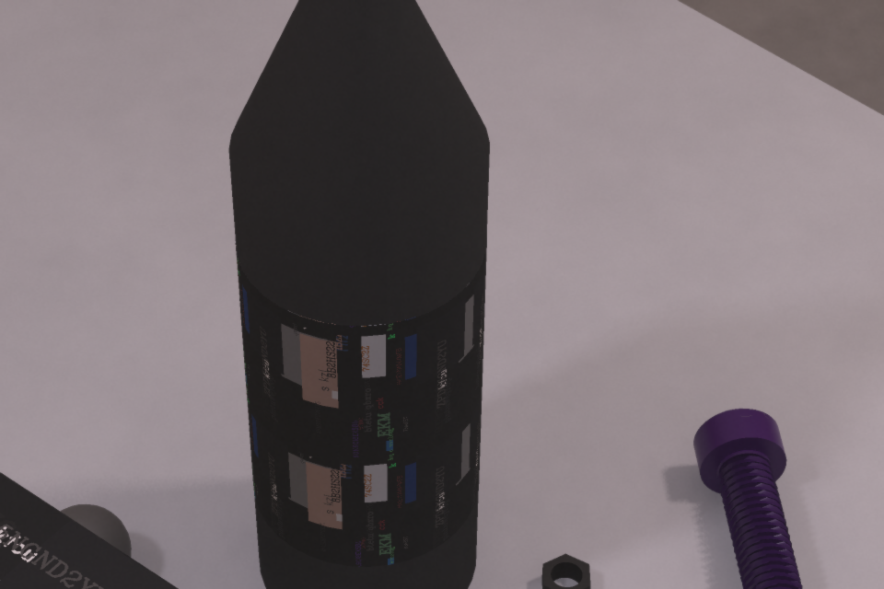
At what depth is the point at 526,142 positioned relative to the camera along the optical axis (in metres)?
0.936

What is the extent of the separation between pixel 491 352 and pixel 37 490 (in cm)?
17.8

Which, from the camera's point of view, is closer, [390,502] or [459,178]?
[459,178]

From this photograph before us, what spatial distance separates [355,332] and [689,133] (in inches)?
13.12

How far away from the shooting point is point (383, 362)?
2.145 ft

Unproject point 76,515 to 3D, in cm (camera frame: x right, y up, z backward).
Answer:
(-12.3, -7.4, -74.4)

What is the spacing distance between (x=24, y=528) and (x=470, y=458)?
22.7 cm

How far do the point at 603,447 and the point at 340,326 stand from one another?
0.196 meters

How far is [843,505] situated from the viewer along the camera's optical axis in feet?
2.599

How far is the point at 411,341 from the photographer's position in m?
0.651

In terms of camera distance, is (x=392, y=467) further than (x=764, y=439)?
No

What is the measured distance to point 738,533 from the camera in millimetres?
758

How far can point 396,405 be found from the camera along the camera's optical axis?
2.192ft

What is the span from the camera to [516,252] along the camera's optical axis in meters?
0.886

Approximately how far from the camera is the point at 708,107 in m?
0.954

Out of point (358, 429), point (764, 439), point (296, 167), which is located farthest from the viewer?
point (764, 439)

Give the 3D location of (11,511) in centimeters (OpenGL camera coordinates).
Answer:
(-10.0, -5.1, -51.7)
